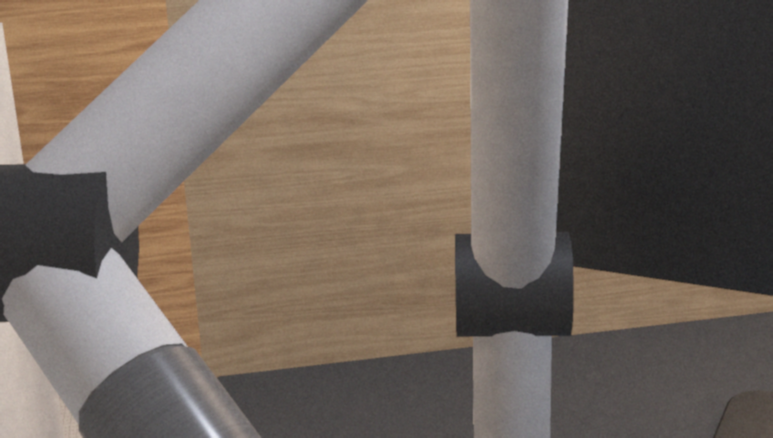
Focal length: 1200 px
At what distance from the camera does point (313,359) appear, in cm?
99.3
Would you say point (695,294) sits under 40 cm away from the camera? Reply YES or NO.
NO
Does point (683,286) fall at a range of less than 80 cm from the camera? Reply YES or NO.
NO
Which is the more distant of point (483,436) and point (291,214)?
point (291,214)
